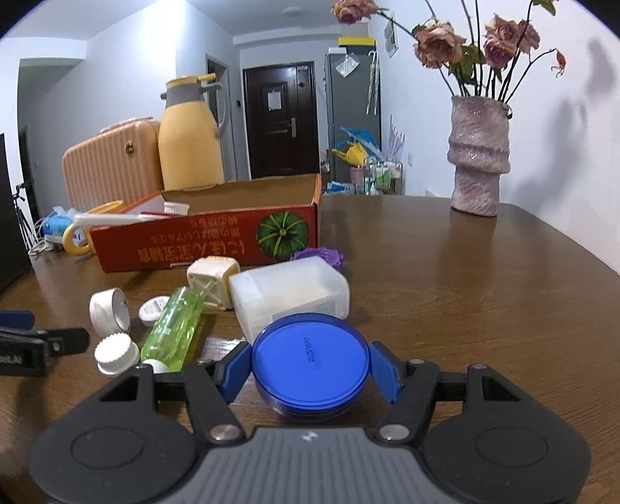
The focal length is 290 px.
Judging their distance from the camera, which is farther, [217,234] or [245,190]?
[245,190]

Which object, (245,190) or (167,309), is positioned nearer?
(167,309)

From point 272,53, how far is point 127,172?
459.1 cm

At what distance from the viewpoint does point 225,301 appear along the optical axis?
0.833 feet

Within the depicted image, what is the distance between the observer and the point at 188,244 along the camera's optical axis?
1.069 ft

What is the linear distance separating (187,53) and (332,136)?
1901mm

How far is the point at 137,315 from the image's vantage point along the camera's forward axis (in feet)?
0.848

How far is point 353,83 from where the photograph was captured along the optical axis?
96.73 inches

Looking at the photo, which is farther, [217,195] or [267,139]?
[267,139]

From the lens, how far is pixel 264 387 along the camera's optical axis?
0.123 m

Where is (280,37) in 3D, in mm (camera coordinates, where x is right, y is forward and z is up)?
(-478, 3245, 3743)

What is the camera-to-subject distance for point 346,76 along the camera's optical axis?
241.7 centimetres

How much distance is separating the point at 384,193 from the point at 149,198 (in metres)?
1.843

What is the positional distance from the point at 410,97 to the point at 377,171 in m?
0.580

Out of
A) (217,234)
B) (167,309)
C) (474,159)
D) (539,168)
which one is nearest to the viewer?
(167,309)

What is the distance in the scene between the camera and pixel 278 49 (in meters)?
3.518

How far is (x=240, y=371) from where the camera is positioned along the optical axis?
11.6 centimetres

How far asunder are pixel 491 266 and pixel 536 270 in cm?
7.3

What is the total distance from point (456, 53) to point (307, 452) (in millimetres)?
475

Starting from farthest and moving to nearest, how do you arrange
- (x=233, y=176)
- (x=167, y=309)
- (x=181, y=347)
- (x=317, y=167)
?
(x=317, y=167) > (x=233, y=176) > (x=167, y=309) > (x=181, y=347)

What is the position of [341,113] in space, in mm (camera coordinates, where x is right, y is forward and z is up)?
(317, 2629, 1726)

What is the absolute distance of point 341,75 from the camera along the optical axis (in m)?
2.418

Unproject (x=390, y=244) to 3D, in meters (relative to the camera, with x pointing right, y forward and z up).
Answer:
(0.106, 0.380, 0.048)
